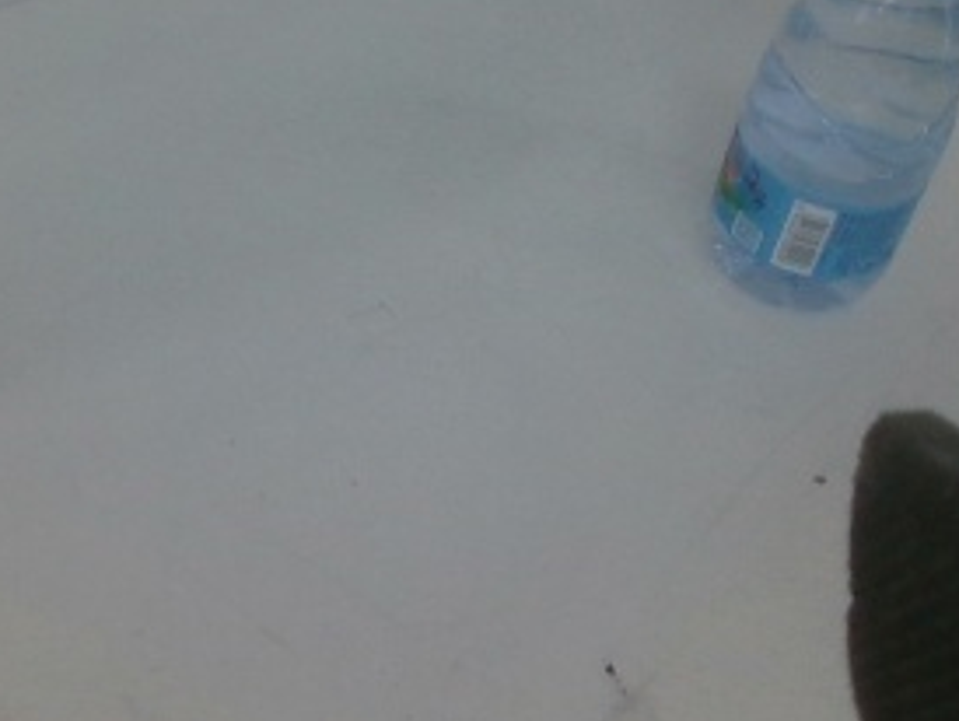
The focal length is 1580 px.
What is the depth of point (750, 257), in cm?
55.1
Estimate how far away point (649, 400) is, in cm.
53.0
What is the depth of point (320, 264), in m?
0.57
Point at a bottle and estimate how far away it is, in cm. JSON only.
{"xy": [859, 85], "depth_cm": 48.7}
